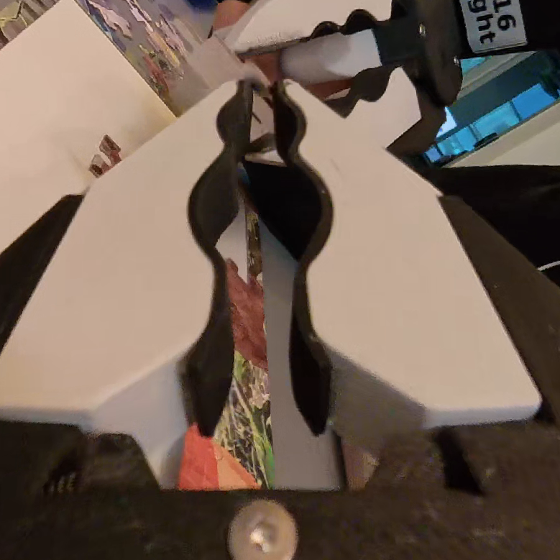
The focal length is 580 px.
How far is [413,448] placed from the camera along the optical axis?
2.62 inches

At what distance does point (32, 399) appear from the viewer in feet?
0.229

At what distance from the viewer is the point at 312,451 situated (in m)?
0.330

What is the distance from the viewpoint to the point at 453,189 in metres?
0.488

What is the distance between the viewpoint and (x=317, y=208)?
0.333 ft

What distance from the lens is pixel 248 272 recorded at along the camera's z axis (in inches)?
14.49

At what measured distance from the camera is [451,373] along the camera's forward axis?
73 mm
